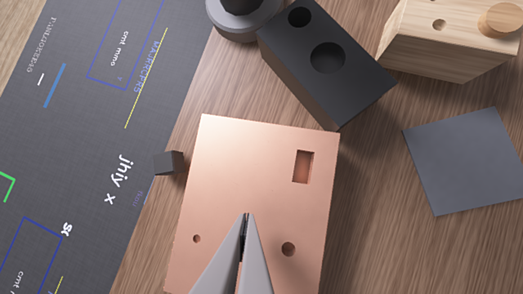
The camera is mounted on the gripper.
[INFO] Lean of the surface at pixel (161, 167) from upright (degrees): 90°
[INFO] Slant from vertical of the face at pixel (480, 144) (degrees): 90°
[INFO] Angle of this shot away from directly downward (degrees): 11°
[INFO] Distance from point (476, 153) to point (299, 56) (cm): 19 centimetres
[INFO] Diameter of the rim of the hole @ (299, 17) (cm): 2 centimetres
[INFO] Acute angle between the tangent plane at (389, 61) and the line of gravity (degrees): 0°
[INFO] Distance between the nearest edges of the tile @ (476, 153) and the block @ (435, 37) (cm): 3 centimetres
